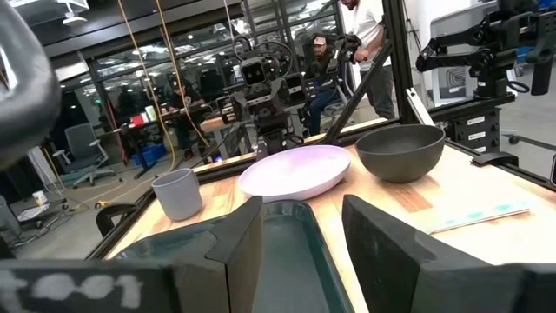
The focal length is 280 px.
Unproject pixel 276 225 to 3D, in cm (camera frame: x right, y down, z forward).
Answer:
(-0.6, 11.2, 48.2)

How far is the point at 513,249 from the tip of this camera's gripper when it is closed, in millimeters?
328

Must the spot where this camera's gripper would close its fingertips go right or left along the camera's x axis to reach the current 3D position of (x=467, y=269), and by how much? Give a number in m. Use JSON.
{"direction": "right", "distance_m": 0.022}

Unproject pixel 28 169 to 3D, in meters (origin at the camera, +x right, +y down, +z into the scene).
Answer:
(-3.780, 0.137, 4.175)

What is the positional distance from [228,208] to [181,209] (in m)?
0.100

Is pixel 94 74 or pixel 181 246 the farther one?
pixel 94 74

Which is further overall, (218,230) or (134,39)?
(134,39)

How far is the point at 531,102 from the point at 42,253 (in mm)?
5553

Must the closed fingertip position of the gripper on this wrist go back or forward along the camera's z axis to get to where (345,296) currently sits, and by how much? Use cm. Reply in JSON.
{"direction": "forward", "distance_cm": 18.2}

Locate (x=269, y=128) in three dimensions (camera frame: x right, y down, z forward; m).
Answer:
(-0.028, -0.084, 0.748)

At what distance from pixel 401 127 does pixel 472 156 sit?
0.138m

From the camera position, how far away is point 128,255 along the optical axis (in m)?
0.493

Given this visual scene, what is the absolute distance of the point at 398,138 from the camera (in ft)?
1.920

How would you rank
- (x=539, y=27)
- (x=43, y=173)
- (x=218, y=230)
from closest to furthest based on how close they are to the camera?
1. (x=218, y=230)
2. (x=539, y=27)
3. (x=43, y=173)

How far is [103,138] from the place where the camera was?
448.6 cm

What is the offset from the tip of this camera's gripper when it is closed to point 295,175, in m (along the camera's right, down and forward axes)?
(0.027, 0.017, 0.563)

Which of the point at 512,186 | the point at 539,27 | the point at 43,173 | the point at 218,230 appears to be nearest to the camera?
the point at 218,230

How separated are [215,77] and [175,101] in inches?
29.96

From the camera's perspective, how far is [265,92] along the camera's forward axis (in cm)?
58.1

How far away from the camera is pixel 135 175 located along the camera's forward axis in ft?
13.966

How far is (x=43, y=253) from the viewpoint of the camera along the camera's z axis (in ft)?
9.176

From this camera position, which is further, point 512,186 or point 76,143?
point 76,143

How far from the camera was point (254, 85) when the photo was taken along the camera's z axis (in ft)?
1.930

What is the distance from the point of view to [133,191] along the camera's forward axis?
3.562 meters

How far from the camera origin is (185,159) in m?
4.425

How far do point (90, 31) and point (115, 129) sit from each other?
154.3cm

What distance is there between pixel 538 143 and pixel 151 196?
2896mm
